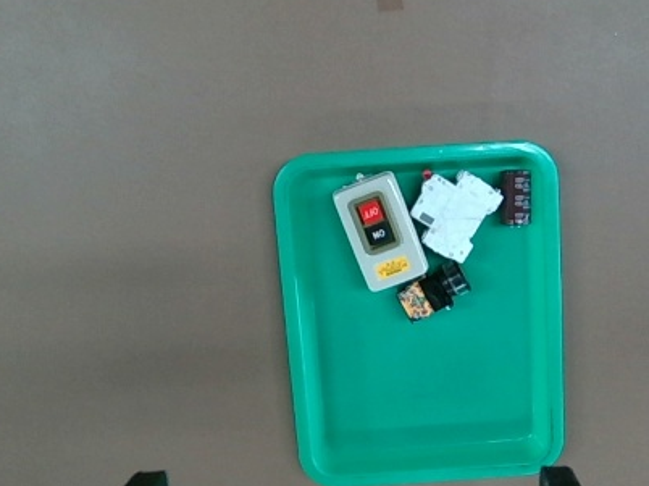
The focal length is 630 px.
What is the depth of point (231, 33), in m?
0.58
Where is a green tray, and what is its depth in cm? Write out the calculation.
Position in the image: (427, 414)
Endpoints: (412, 148), (436, 479)
Size in pixels = √((436 − 412)² + (479 − 148)²) = 332 px
Actual size ≈ 33.1 cm
Distance = focal length × actual size / size in pixels = 630 × 33.1 / 332 = 62.8 cm
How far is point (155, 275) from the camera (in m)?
0.62
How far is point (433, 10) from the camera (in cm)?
58.1
